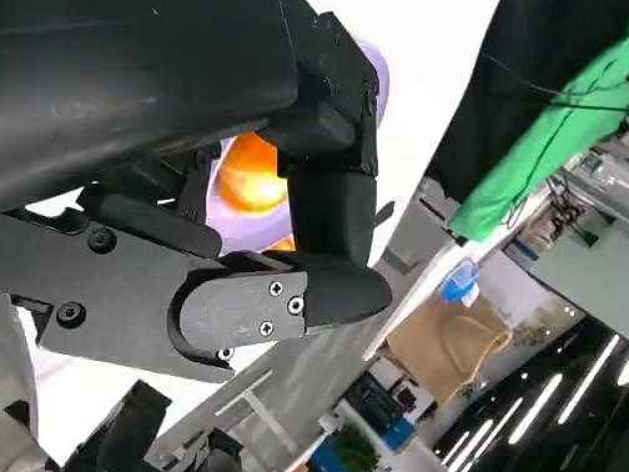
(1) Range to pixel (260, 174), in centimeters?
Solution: 31.8
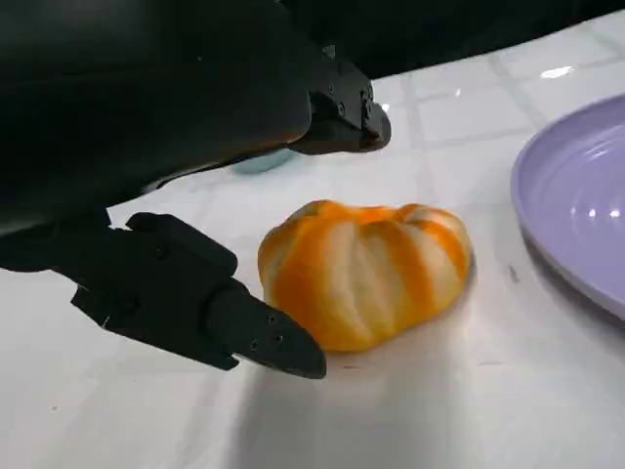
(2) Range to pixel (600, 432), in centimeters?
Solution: 12.9
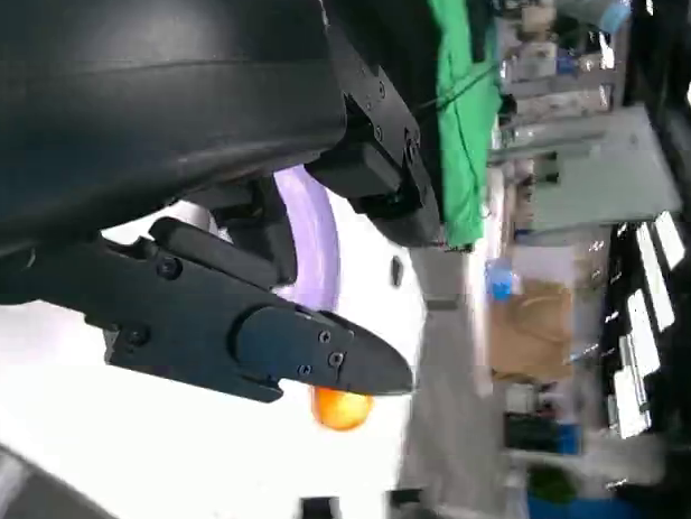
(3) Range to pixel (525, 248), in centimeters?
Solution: 580.6
